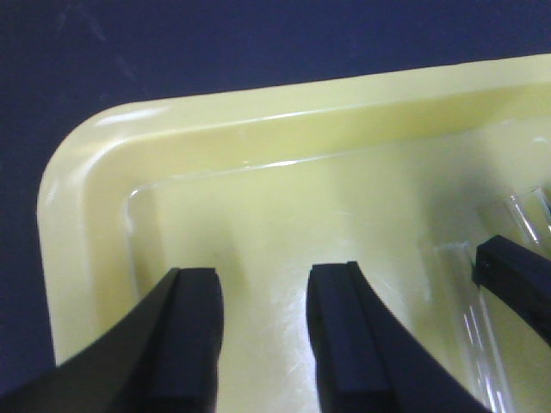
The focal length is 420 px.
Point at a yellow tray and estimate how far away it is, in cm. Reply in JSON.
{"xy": [261, 184], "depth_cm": 19.1}
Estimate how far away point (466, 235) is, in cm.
20.4
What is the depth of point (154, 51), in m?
0.199
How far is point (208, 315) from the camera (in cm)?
8.7
